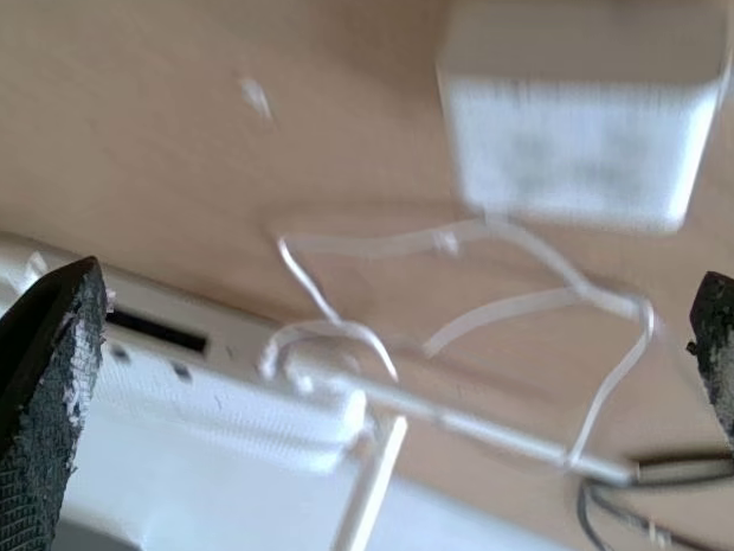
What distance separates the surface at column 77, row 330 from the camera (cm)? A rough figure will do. about 10 centimeters
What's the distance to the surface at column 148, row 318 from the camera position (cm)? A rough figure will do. about 33 centimeters
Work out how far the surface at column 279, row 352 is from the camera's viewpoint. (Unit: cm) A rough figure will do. about 32 centimeters
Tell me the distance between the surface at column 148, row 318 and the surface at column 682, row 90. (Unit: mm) about 245 millimeters
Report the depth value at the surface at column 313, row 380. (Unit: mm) about 326 millimeters
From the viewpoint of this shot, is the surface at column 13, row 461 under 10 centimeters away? yes
